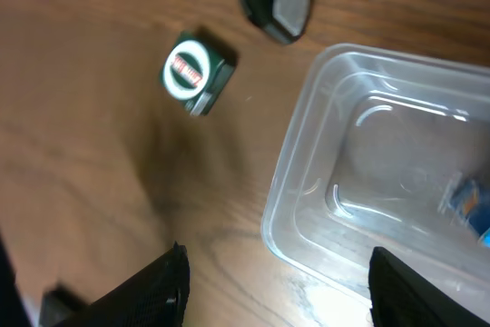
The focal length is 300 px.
### Verify: width of the green Zam-Buk box at pixel (x=197, y=71) > 100mm?
no

### Measure the green Zam-Buk box at pixel (x=197, y=71) to the container at pixel (x=409, y=121), straight line. In mm, please. Roughly is fine.
The distance is about 197mm.

### From this vantage point, how far off is the container at pixel (x=409, y=121) (mm)? Roughly is fine.
236mm or so.

